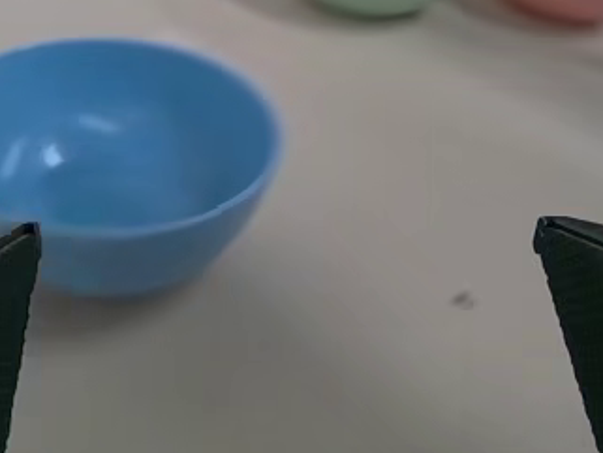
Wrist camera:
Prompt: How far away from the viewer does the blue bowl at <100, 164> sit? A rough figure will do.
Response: 32 centimeters

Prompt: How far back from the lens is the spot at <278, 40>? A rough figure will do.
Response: 46 centimeters

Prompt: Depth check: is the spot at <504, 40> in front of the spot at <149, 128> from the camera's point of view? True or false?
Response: False

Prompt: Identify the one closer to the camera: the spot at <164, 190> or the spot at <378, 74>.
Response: The spot at <164, 190>

